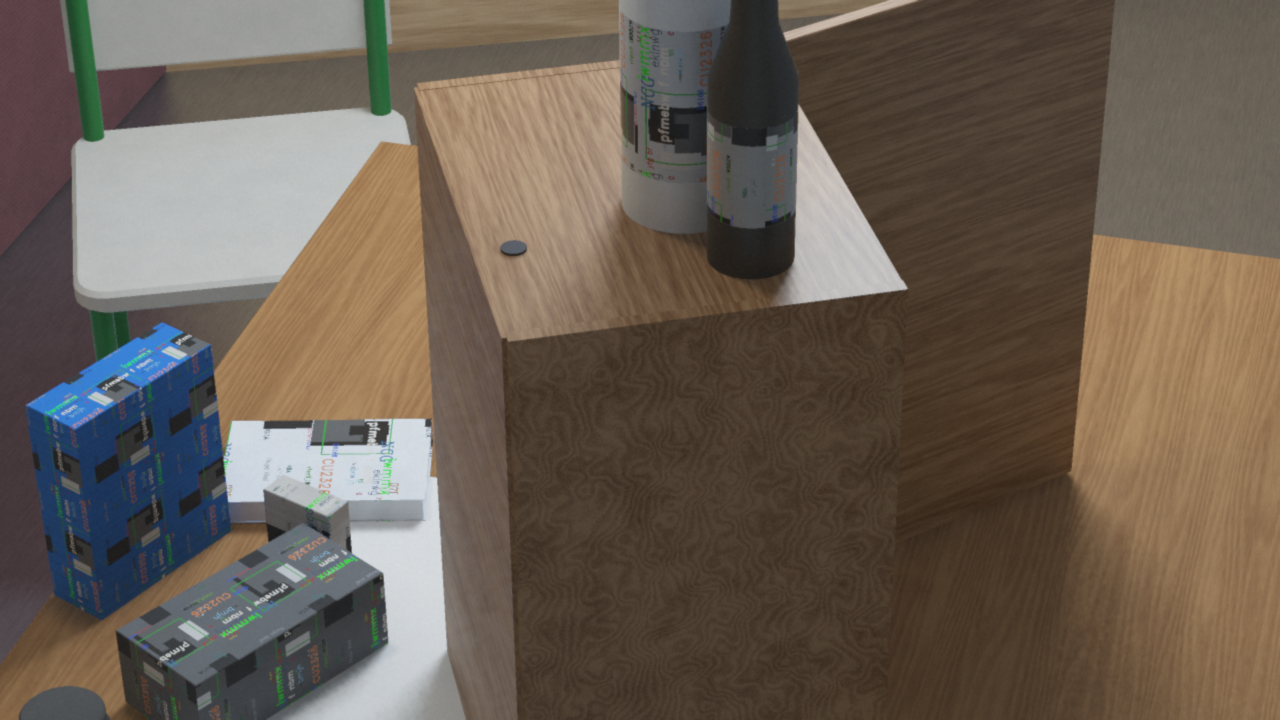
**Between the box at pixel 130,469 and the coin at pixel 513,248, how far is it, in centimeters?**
Close to 64 centimeters.

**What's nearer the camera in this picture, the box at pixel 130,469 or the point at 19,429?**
The box at pixel 130,469 is closest.

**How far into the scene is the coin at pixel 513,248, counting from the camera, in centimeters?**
194 centimeters, roughly.

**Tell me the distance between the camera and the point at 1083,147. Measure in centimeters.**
About 245 centimeters.

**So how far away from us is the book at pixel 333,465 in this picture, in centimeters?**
263 centimeters, roughly.

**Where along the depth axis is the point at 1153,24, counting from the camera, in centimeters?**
Approximately 501 centimeters.

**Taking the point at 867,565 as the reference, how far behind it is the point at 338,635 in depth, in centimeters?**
38 centimeters behind.

